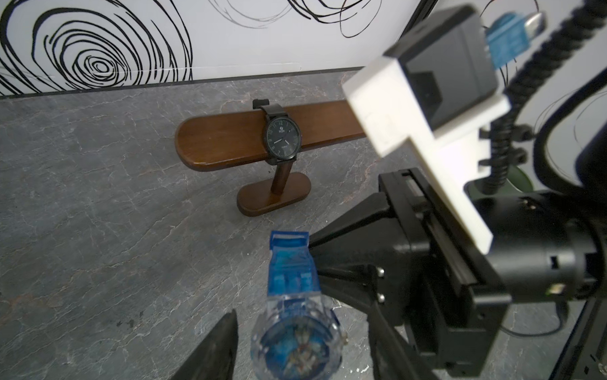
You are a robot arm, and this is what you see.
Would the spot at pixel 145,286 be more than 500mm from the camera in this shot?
no
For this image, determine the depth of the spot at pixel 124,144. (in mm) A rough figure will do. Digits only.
342
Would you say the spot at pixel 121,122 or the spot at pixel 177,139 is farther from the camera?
spot at pixel 121,122
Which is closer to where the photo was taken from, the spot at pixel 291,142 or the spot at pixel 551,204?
spot at pixel 551,204
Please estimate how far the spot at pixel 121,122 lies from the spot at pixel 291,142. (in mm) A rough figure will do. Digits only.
309
